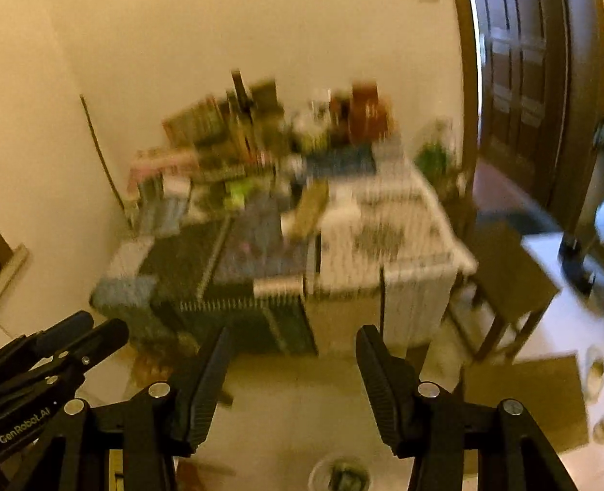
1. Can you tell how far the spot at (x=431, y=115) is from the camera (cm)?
96
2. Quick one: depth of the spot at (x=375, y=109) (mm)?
659
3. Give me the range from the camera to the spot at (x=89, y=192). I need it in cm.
101
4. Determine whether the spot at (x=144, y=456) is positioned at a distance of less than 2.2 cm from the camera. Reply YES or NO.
NO
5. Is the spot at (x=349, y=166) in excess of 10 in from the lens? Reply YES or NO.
YES
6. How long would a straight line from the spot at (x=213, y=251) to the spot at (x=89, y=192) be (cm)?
87
